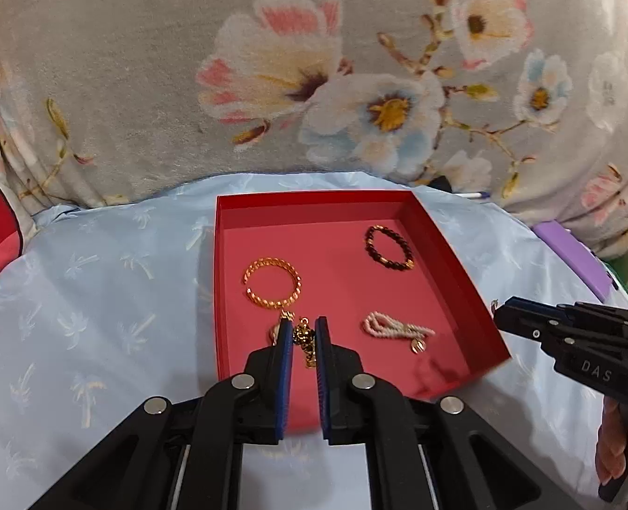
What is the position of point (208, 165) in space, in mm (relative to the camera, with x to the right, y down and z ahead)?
(-154, -131, 386)

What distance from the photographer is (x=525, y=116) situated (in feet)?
1.21

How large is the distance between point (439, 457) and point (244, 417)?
50mm

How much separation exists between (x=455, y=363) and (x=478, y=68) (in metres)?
0.40

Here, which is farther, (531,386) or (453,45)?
(453,45)

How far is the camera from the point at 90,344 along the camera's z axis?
203 millimetres

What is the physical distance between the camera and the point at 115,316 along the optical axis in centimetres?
23.2

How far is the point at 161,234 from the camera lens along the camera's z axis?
320mm

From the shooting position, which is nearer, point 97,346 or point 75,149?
point 97,346

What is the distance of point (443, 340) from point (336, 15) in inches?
14.93

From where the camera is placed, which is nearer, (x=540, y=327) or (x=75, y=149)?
(x=540, y=327)

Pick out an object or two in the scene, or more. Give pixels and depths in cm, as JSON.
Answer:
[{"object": "bulky grey blanket", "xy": [129, 65], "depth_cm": 23.5}, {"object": "shallow red tray", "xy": [466, 303], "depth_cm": 26.4}, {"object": "pale blue sheet", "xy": [83, 303], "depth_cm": 22.9}]

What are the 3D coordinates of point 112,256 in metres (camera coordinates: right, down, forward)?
(-0.237, 0.003, 0.279)

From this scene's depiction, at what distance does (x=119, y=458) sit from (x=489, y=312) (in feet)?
0.93

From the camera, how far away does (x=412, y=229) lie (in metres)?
0.35

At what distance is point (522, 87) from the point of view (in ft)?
1.07

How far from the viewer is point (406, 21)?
25.4 centimetres

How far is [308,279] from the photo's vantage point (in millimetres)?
297
